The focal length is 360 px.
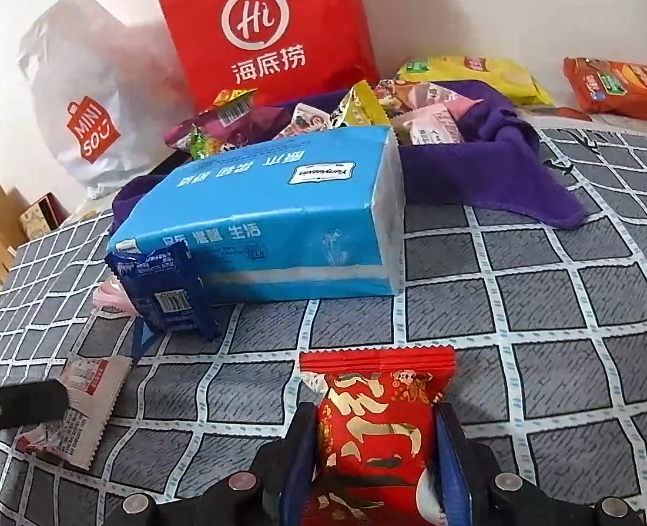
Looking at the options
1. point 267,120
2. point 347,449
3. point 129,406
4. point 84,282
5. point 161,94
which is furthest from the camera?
point 161,94

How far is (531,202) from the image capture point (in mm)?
183

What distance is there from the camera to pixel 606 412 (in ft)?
0.30

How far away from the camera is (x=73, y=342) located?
21.6cm

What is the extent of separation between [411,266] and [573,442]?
0.372 feet

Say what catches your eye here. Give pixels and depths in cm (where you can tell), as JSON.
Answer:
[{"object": "red snack packet", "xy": [378, 421], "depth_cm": 9.6}, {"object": "purple cloth", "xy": [463, 162], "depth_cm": 19.5}, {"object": "red paper bag", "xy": [262, 22], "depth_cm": 35.3}, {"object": "dark blue packet", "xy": [166, 285], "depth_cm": 16.8}, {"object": "blue tissue pack", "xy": [275, 220], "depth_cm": 14.6}, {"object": "white bag", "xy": [86, 121]}]

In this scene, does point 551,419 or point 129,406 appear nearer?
point 551,419

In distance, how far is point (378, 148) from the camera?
0.16m

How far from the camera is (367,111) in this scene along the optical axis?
237 millimetres

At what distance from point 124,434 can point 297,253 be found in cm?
12.0

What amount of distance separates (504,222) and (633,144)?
0.653 feet

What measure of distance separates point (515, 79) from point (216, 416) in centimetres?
43.6

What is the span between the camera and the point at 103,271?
283 mm

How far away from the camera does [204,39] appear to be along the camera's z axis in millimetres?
375

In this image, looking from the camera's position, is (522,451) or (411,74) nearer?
(522,451)

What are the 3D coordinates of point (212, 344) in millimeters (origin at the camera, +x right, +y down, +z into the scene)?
(-57, 39, 175)

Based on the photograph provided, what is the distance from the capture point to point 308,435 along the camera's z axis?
96 millimetres

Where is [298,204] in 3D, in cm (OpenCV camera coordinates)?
(-1.0, -2.3, 14.2)
